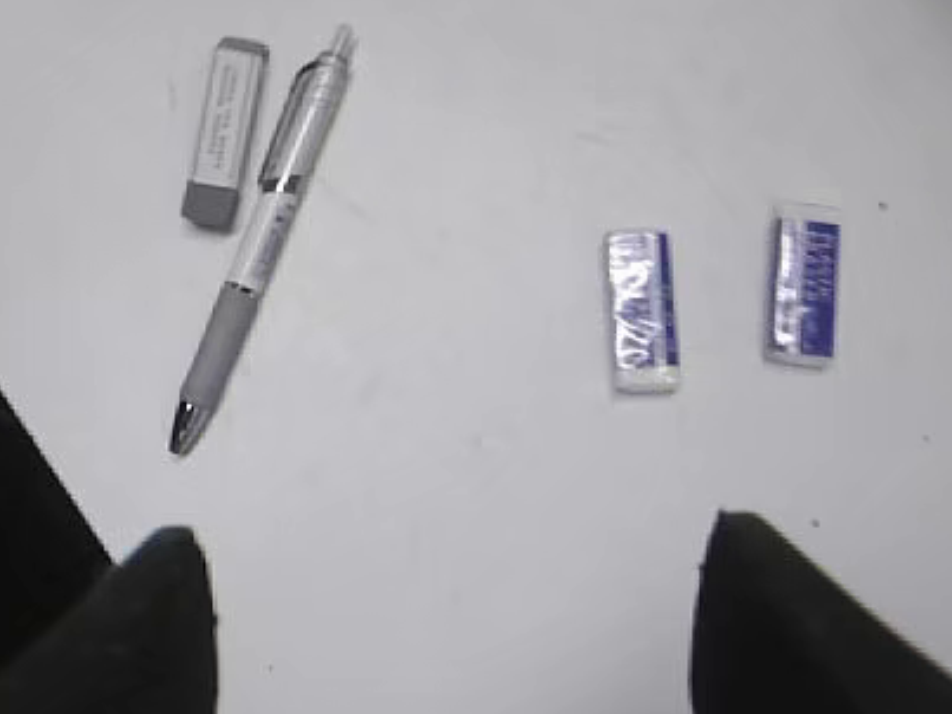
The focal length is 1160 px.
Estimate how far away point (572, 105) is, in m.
0.373
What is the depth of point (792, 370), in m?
0.363
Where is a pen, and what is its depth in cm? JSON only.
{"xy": [317, 88], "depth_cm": 36.6}
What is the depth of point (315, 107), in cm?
36.5
